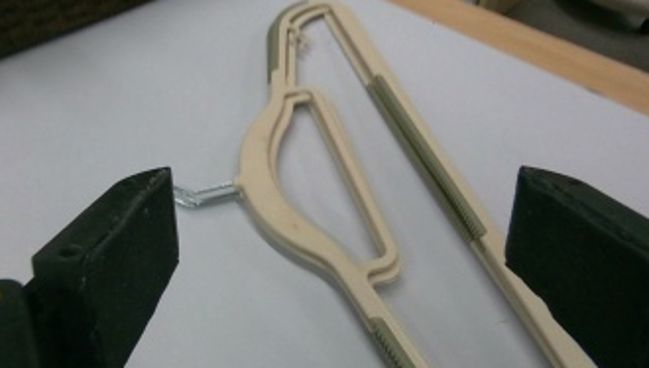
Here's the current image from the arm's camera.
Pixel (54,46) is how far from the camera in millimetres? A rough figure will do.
363
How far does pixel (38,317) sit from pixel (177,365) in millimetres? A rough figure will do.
153
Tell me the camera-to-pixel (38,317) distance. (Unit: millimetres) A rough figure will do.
64
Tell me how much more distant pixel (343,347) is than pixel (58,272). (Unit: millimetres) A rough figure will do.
147
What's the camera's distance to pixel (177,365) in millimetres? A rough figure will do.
201
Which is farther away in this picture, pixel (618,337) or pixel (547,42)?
pixel (547,42)
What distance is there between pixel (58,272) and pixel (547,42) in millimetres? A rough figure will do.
468
